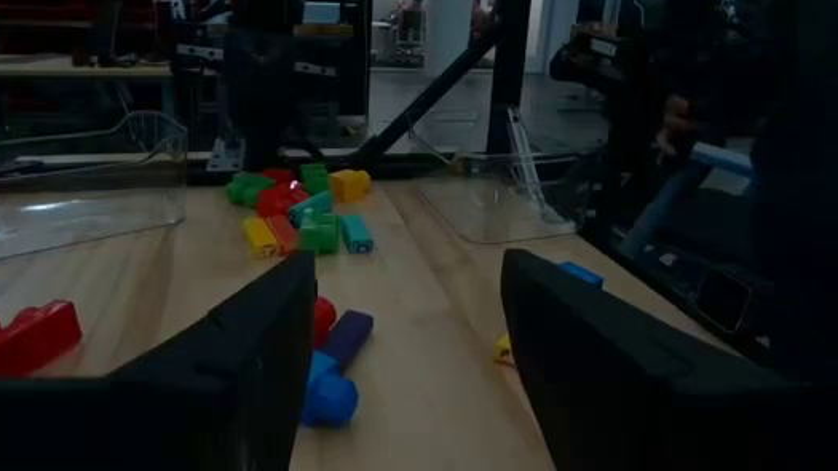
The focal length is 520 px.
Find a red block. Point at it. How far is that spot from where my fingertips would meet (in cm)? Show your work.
Where the fingertips would meet: pixel (417, 278), depth ≈ 11.0 cm
Red block: pixel (19, 348), depth ≈ 34.8 cm
Ahead = object depth - fingertip depth = 34.8 - 11.0 = 23.8 cm
Right of the fingertips ≈ -24.7 cm
Down from the fingertips ≈ 9.0 cm
Distance = sqrt(ahead^2 + right^2 + down^2) = sqrt(23.8^2 + (-24.7)^2 + 9.0^2) = 35.5 cm
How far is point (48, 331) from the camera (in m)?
0.366
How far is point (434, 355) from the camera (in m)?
0.391
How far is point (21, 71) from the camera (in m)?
2.547
